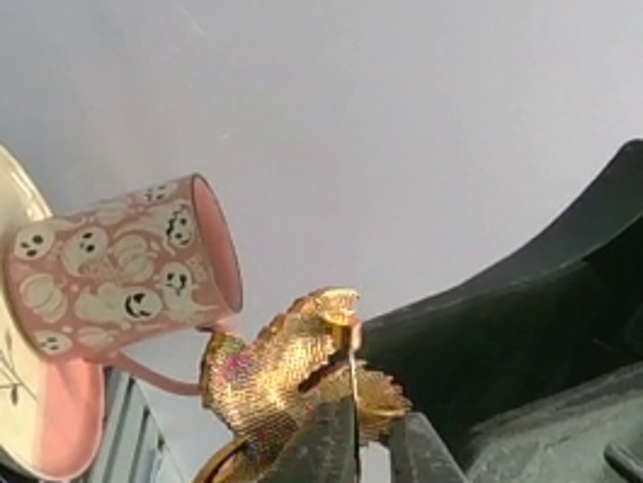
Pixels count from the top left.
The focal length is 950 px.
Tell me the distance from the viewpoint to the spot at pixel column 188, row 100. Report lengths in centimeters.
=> 64.8 centimeters
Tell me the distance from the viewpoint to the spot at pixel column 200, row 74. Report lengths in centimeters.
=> 64.1 centimeters
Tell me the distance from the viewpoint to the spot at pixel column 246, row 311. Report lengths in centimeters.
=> 71.6 centimeters
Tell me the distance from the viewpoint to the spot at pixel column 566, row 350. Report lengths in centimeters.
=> 21.7 centimeters
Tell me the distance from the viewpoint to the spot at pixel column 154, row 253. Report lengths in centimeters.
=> 53.7 centimeters
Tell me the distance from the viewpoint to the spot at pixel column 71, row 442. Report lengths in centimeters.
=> 56.7 centimeters
